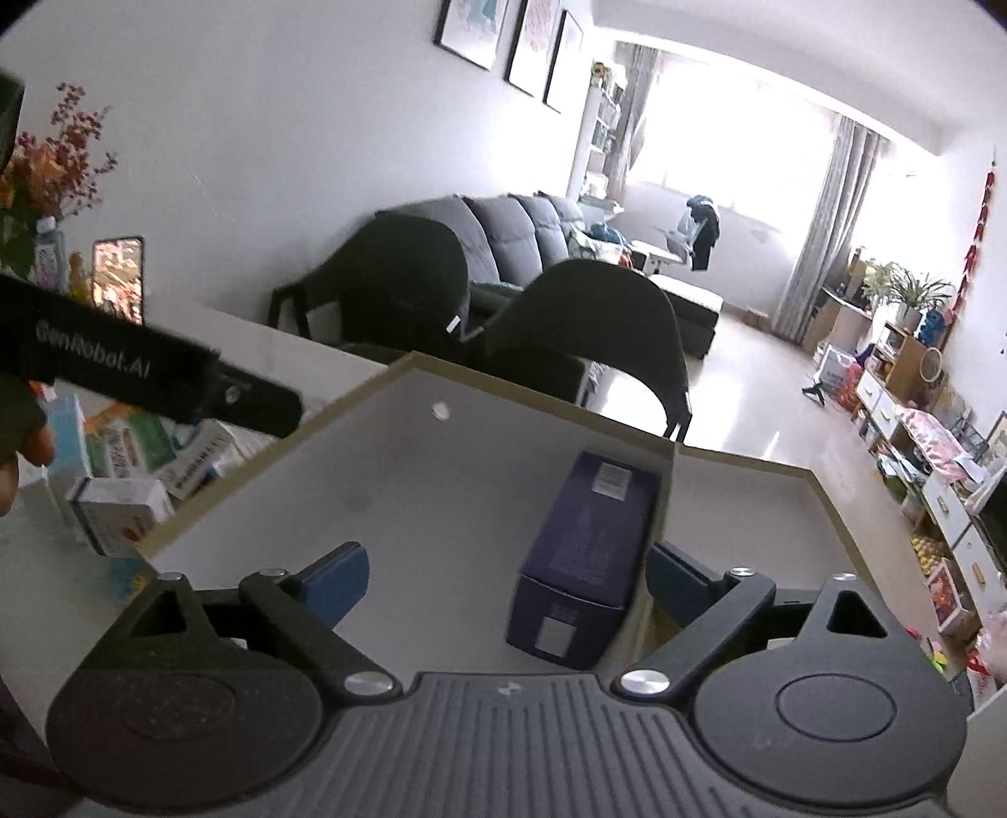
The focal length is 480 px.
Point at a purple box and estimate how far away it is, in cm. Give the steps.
Pixel: (589, 554)
Endpoints: (532, 544), (635, 579)
Span in the image = √((635 - 532)² + (579 - 544)²) = 109 px
Real span ≈ 6.8 cm
Distance from the camera = focal length · real span / span in the image = 480 · 6.8 / 109 = 29.9 cm
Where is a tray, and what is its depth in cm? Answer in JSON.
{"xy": [403, 479], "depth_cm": 42.9}
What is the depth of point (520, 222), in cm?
213.0
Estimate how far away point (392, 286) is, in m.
1.208
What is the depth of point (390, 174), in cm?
135.5
